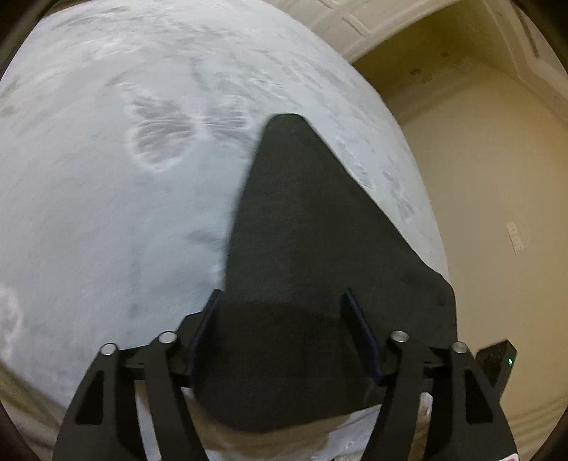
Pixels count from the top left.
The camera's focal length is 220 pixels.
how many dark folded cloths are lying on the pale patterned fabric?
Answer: Just one
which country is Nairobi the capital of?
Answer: Kenya
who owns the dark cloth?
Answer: Can't tell from the photo
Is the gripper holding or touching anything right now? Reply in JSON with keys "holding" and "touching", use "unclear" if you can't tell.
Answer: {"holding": "unclear", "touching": "unclear"}
Quick one: depth of the bed at (106, 212), in centimeters? Roughly is fine. Reply in plain English.
Answer: From the viewpoint of this photo, the bed at (106, 212) is 8 centimetres away.
